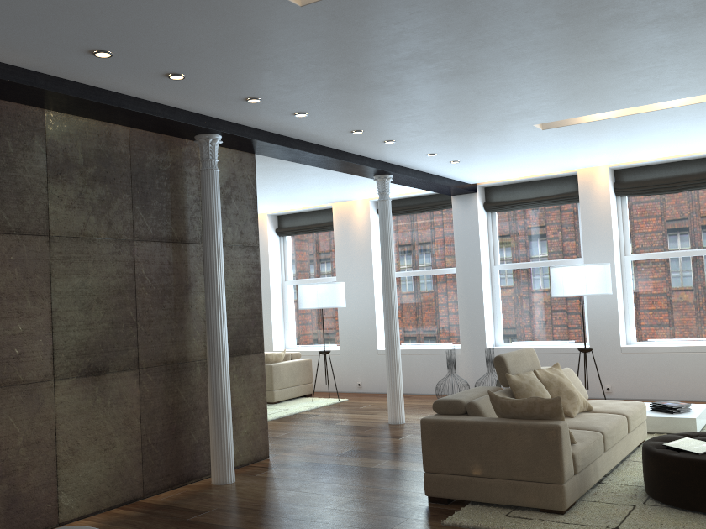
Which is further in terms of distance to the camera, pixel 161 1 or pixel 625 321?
pixel 625 321

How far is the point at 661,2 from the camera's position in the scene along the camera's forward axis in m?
4.13

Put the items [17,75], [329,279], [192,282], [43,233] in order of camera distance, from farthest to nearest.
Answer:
[329,279], [192,282], [43,233], [17,75]

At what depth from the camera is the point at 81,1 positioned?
12.1 feet

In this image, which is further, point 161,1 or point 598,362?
point 598,362

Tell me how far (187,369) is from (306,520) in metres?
1.85

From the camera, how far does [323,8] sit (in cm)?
396

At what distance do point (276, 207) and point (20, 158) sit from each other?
6.93 metres

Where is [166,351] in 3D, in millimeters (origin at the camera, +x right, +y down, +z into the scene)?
(-1510, 706, 6040)

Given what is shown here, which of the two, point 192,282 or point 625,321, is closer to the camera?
point 192,282

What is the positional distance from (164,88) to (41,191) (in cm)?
111

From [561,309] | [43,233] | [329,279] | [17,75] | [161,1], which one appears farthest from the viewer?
[329,279]

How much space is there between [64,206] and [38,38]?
58.1 inches

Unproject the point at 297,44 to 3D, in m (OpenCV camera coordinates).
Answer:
(-0.34, -1.33, 4.48)

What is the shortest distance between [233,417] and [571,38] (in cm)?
420

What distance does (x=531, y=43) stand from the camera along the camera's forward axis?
15.4 ft

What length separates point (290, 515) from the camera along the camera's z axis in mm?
5093

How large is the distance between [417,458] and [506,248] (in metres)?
4.86

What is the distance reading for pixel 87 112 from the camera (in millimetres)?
5363

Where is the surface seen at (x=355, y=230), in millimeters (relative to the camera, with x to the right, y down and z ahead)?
(47, -535, 11730)

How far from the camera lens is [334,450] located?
724 cm

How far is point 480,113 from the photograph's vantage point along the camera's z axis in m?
6.44

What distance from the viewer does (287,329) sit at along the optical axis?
42.1ft
